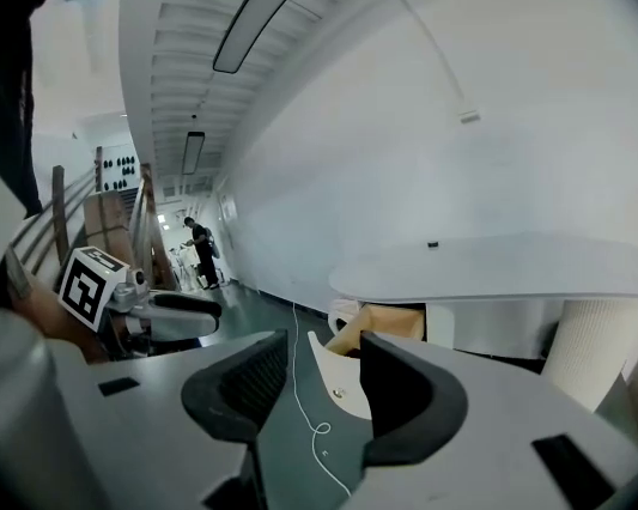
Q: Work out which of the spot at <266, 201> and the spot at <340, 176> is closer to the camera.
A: The spot at <340, 176>, it seems.
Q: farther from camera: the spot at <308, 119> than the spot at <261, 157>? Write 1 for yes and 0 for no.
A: 0
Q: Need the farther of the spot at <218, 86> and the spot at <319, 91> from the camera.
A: The spot at <218, 86> is the more distant one.
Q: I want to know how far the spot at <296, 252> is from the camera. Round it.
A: 1.8 m, roughly.
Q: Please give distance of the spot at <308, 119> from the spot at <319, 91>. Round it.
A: It comes to 0.2 m.
